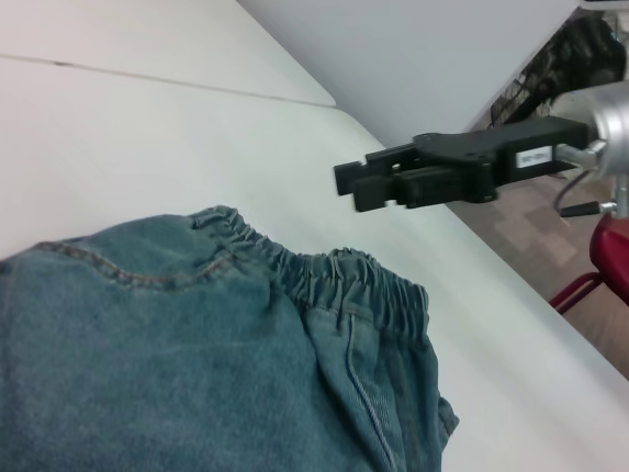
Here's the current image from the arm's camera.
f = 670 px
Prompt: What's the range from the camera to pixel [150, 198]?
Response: Roughly 43.3 centimetres

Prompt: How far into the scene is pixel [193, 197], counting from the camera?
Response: Roughly 47.0 centimetres

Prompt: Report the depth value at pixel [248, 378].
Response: Roughly 31.4 centimetres

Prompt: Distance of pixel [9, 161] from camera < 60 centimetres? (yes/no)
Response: Yes

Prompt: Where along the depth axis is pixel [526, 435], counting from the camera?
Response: Roughly 51.1 centimetres

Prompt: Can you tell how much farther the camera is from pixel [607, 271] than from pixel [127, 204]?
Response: Roughly 108.8 centimetres

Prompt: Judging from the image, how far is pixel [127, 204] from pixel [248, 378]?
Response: Roughly 15.5 centimetres

